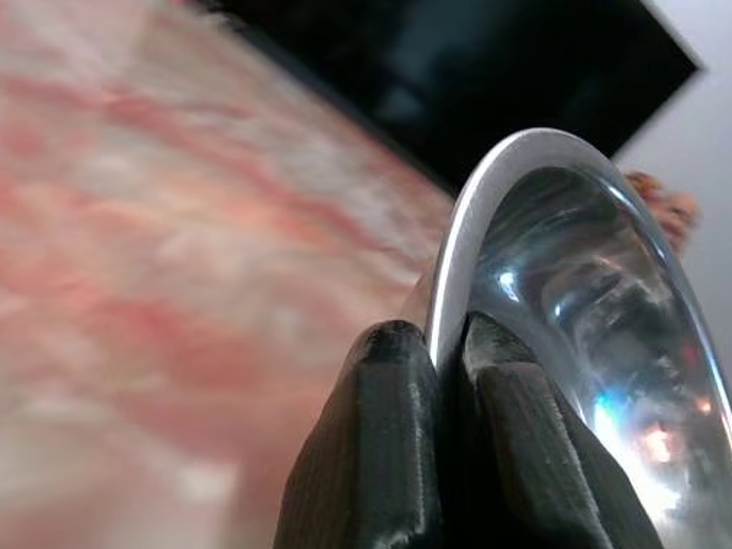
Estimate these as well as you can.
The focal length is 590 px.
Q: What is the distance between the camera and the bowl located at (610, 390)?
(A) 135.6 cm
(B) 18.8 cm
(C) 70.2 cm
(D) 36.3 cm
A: (B)
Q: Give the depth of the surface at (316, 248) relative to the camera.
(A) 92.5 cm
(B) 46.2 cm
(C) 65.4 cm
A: (B)
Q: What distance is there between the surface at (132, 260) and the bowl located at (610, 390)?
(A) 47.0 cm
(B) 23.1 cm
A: (B)
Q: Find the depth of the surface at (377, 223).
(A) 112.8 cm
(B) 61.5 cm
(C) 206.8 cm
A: (B)
